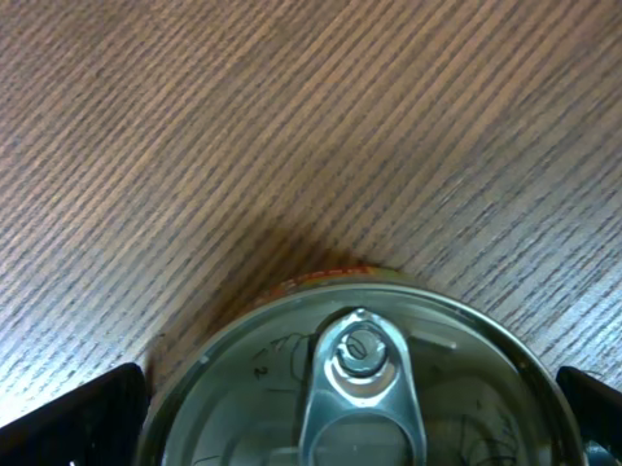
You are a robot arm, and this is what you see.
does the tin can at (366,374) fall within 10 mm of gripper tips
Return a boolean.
False

